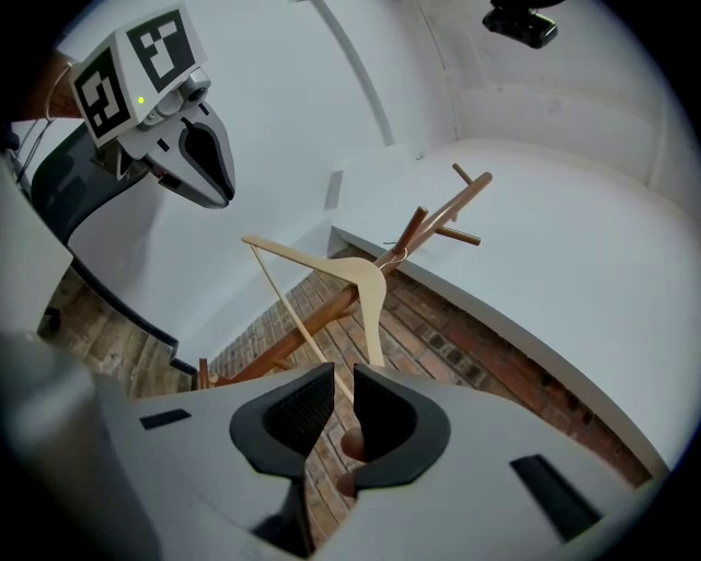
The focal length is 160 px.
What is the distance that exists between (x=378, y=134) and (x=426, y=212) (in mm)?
1054

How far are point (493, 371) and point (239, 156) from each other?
4.206 ft

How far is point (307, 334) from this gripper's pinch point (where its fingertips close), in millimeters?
150

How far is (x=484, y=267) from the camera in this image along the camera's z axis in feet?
1.183

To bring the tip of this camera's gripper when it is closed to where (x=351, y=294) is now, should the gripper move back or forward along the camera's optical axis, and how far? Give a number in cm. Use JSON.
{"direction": "forward", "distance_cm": 16.1}

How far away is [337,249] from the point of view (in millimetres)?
975

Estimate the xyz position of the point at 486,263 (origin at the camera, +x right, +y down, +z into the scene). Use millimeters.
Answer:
(357, -46, 363)

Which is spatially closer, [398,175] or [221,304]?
[221,304]

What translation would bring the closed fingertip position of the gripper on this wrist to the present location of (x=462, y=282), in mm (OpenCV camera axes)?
(287, -50, 263)

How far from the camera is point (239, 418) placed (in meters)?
0.043

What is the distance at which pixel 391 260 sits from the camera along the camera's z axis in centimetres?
28.0

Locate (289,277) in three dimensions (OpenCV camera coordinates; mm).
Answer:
(-345, -19, 901)

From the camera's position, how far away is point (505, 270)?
1.073ft

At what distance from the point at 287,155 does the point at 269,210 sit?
0.312 metres

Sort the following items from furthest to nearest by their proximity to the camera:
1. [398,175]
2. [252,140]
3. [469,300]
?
[398,175] > [252,140] > [469,300]

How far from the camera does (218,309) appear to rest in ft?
2.551

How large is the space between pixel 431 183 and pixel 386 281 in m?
0.582

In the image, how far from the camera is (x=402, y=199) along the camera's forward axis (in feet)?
2.453

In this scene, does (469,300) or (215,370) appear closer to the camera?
(469,300)

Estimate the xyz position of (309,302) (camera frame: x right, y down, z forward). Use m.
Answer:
(-0.200, 0.106, 0.780)

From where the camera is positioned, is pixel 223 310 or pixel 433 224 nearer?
pixel 433 224

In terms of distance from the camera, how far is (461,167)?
0.740 m

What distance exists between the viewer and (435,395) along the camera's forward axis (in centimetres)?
6.3

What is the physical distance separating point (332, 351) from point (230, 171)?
567 millimetres

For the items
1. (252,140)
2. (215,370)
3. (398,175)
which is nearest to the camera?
(252,140)

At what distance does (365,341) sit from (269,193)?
0.829 m

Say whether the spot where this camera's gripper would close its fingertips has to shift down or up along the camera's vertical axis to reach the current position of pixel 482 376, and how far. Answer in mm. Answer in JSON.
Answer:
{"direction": "down", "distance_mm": 192}
